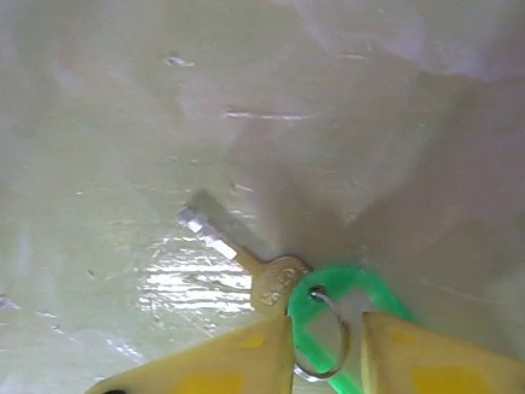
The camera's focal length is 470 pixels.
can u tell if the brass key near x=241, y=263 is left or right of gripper Going by the photo, left.
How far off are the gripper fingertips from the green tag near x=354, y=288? About 11 millimeters.
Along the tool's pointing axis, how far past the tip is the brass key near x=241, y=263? 11 millimeters more.
